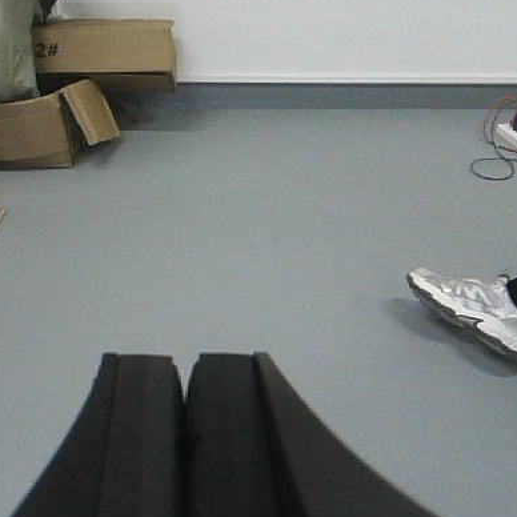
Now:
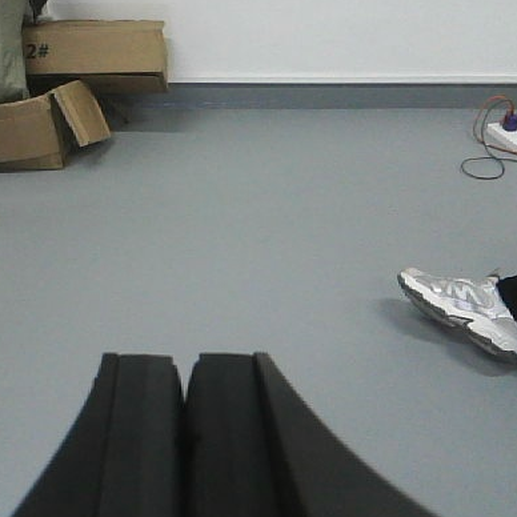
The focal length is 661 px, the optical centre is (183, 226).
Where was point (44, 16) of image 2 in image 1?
[54, 15]
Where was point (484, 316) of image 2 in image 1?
[494, 316]
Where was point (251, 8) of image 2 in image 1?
[260, 8]
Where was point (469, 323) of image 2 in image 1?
[479, 323]
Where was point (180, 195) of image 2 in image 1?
[189, 194]
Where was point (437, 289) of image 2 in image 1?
[447, 289]
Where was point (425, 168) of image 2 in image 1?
[434, 168]
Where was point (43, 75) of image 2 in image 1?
[52, 74]
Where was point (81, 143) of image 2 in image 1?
[90, 141]
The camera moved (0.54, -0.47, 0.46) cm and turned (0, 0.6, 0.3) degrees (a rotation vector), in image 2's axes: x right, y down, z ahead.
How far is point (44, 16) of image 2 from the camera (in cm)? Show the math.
In image 1: (54, 15)
Lens distortion: small
Corrected for the turn = (54, 15) rotated by (0, -0.6, -0.3) degrees = (46, 15)
Shift in x = 46 - 44 = 2 px, too small to triangulate
Depth: about 248.4 cm
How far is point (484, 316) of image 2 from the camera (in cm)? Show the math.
In image 1: (494, 316)
Lens distortion: small
Corrected for the turn = (494, 316) rotated by (0, -0.6, -0.3) degrees = (486, 314)
Shift in x = 486 - 484 = 2 px, too small to triangulate
Depth: about 138.2 cm
